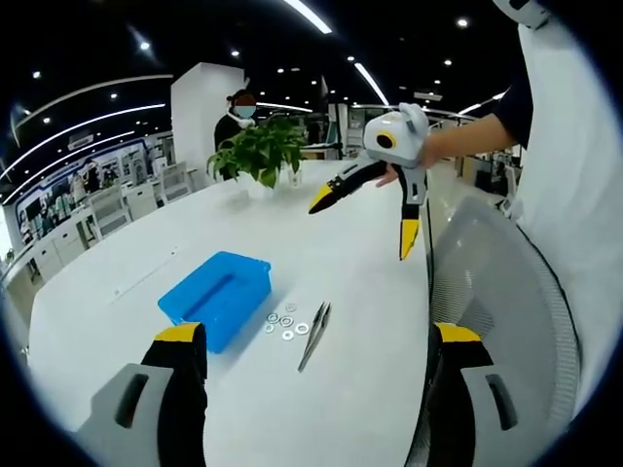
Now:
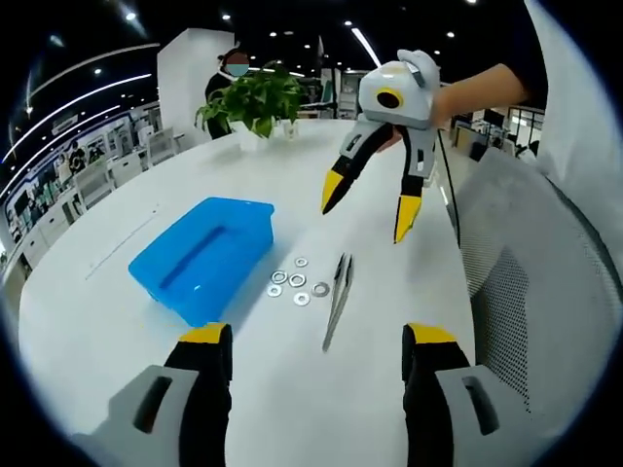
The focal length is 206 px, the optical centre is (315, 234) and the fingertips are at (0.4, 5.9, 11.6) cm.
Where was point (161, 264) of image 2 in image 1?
[184, 301]
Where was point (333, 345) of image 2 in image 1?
[306, 370]
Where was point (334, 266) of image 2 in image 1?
[314, 311]
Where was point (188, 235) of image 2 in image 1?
[205, 281]
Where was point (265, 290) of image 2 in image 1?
[262, 327]
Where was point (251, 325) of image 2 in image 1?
[250, 352]
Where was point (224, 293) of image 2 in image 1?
[232, 327]
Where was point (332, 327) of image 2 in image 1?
[306, 358]
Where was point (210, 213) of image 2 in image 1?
[222, 264]
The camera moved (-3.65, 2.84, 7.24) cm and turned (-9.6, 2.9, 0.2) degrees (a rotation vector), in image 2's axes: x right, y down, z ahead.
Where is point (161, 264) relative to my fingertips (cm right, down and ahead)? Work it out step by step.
In image 1: (184, 301)
Lens distortion: too large to triangulate
Depth by eye ~ 20.4 cm
Right of the camera ~ -19.5 cm
Down from the camera ~ 3.7 cm
Offset = (right, down, depth) - fingertips = (-19.5, 3.7, 20.4) - (0.4, 5.9, 11.6) = (-19.9, -2.2, 8.8) cm
Between the fingers? no
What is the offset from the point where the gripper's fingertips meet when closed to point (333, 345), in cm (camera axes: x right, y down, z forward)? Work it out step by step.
In image 1: (306, 370)
Lens distortion: too large to triangulate
Depth by eye ~ 15.8 cm
Right of the camera ~ 1.5 cm
Down from the camera ~ 9.5 cm
Offset = (right, down, depth) - fingertips = (1.5, 9.5, 15.8) - (0.4, 5.9, 11.6) = (1.1, 3.6, 4.2) cm
Between the fingers? no
